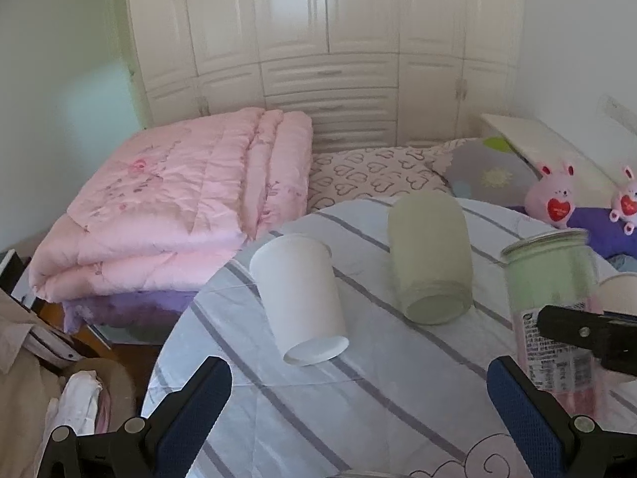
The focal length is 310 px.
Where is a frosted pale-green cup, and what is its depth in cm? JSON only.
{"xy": [432, 261], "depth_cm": 23.4}
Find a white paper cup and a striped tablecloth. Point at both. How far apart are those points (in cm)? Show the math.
White paper cup: at (304, 301), depth: about 21.5 cm
Striped tablecloth: at (389, 417), depth: about 20.7 cm
Gap across the image: about 10.4 cm
Depth gap = 21.5 - 20.7 = 0.8 cm
Total distance = sqrt(gap across the image^2 + depth gap^2) = sqrt(10.4^2 + 0.8^2) = 10.4 cm
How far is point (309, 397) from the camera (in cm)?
21.8
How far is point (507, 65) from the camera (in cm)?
143.9
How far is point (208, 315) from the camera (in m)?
0.269
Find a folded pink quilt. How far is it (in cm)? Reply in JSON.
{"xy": [184, 201], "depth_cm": 71.6}
